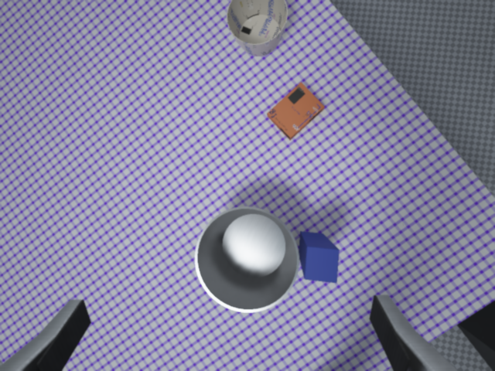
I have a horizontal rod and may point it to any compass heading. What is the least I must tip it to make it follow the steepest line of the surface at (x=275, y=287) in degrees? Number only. 82
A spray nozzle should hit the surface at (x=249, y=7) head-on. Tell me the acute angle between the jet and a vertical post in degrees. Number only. 78
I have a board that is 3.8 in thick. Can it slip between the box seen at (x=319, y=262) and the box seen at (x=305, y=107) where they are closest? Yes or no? Yes.
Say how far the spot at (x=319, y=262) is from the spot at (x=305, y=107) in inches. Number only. 12.7
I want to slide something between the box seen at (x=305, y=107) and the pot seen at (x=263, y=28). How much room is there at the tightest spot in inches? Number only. 3.7
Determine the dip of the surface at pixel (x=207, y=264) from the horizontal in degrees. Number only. 82
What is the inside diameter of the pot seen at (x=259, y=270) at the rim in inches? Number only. 6.9
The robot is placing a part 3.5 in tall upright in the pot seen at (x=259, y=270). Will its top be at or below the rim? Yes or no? Yes.
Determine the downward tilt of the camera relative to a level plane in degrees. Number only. 83
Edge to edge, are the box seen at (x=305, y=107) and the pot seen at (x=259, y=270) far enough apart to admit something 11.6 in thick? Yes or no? No.
